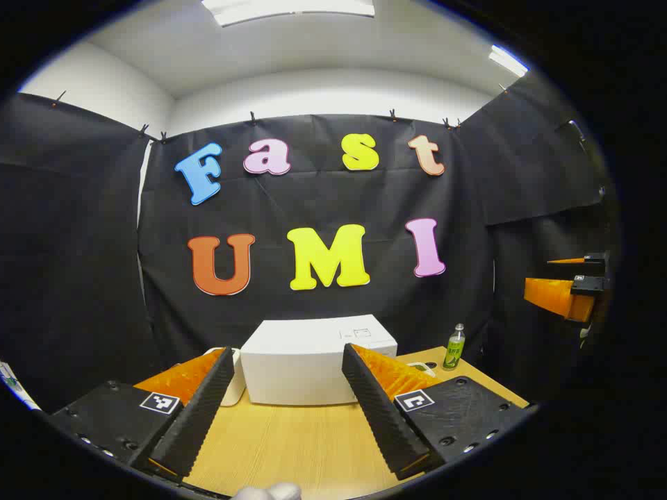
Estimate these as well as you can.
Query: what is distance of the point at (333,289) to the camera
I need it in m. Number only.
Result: 0.982
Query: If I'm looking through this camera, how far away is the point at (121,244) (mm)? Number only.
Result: 669
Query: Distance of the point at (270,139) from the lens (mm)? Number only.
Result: 1000
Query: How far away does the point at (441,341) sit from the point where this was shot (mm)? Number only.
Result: 978
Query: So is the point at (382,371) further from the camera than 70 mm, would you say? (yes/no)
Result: Yes.
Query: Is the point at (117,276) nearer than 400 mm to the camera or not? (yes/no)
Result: No.
